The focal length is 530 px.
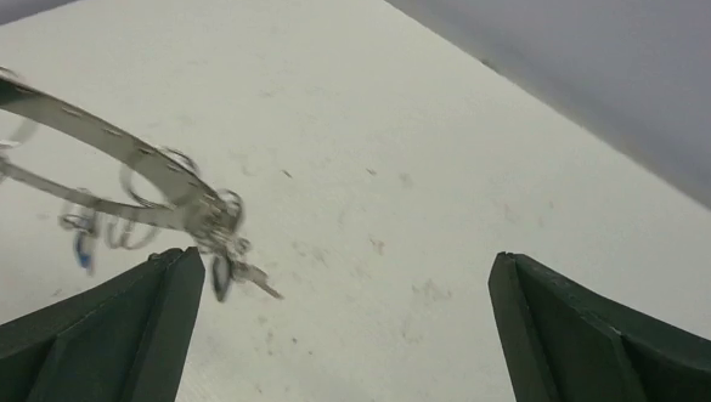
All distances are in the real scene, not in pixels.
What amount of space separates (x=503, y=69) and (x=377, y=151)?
272mm

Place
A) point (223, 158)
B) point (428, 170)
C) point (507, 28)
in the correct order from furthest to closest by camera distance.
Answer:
1. point (507, 28)
2. point (428, 170)
3. point (223, 158)

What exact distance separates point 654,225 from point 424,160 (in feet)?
0.908

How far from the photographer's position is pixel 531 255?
54.9cm

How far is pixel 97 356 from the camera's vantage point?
0.092 m

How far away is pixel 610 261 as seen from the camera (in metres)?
0.561

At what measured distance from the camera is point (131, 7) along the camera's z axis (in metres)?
0.689

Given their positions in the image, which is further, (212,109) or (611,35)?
(611,35)

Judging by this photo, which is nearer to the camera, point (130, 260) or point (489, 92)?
point (130, 260)

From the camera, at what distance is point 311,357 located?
0.440 meters

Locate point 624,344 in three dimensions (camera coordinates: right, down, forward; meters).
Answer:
(0.042, 0.022, 0.082)

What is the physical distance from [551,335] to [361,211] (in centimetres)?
43.7

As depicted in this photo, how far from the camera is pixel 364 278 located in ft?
1.631

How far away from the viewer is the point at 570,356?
101mm

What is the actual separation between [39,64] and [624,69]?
70.8 centimetres

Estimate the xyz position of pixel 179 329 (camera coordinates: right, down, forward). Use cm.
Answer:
(-4.5, 3.3, 13.4)

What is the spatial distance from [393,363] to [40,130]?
42.6cm

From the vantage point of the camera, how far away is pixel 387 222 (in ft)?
1.777

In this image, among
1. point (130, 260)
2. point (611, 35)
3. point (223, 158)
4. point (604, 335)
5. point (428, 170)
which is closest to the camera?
point (604, 335)

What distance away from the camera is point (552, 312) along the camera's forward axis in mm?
109

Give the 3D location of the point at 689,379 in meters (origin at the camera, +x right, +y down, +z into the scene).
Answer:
(0.042, 0.022, 0.065)

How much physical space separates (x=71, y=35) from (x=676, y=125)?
76.1 centimetres

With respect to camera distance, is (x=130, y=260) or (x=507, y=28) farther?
(x=507, y=28)
